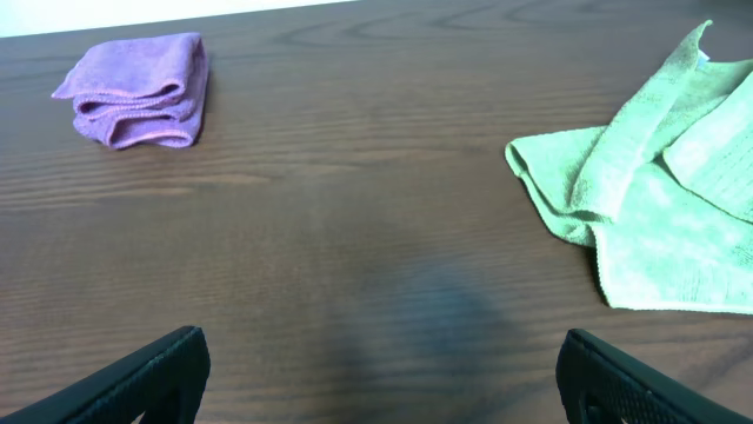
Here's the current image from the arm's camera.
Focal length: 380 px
Q: Give the end-effector-frame move to the purple cloth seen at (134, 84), all three parts. Reply in plain English.
A: 0.215 metres to the left, 0.027 metres up and 0.277 metres forward, gripper frame.
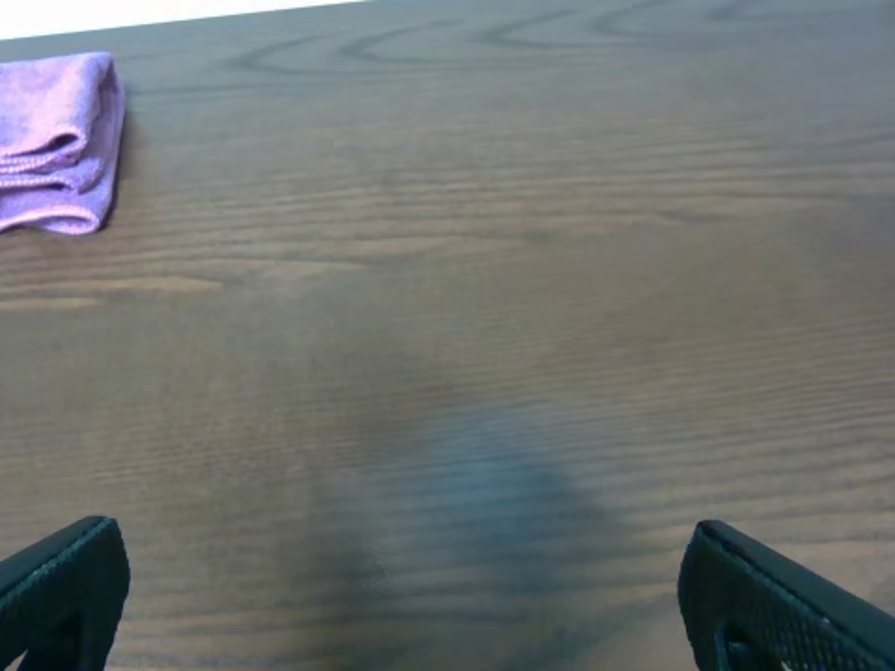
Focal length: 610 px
Q: Give the end-effector-frame move to the purple cloth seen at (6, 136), all three parts. Reply in plain English.
A: 0.215 metres to the left, 0.026 metres up and 0.273 metres forward, gripper frame.
